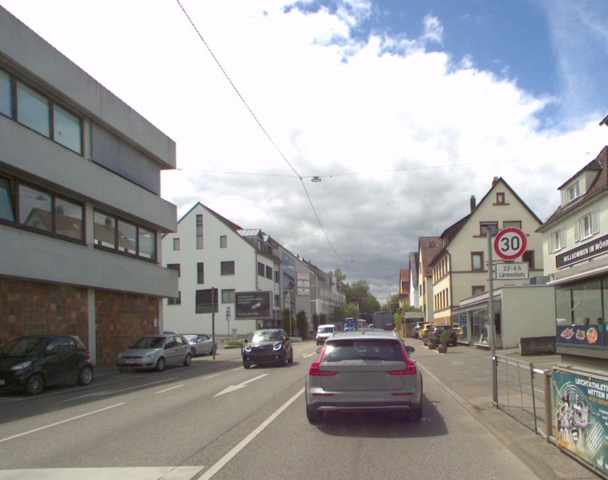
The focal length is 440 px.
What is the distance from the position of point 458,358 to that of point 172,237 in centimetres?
4391

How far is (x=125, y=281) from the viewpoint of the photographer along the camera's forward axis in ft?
71.2

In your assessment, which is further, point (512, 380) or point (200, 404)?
point (512, 380)

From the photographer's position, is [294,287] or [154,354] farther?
[294,287]

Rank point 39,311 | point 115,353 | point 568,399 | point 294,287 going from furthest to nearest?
1. point 294,287
2. point 115,353
3. point 39,311
4. point 568,399

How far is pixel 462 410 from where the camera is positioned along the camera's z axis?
7154mm

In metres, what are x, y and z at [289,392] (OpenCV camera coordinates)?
(-0.33, 3.51, 10.06)

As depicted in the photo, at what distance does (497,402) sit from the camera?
22.9 feet

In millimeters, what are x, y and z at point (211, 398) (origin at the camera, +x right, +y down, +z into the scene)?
(-1992, 3438, 9610)

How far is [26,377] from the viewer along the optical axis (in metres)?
12.1

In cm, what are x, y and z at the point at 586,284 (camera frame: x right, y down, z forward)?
(850, 121, 1216)

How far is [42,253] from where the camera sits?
17.5 m

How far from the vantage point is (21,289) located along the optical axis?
17162mm

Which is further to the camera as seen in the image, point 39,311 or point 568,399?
point 39,311

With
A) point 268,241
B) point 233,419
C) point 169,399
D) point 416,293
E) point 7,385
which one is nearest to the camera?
point 233,419

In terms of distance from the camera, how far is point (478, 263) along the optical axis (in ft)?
118

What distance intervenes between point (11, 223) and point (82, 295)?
12.8ft

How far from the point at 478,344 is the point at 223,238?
1454 inches

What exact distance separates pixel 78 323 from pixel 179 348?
13.1ft

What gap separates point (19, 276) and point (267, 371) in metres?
8.72

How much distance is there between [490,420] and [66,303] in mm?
17646

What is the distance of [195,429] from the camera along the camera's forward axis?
6.70 meters

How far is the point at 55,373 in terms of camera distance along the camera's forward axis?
42.7 ft
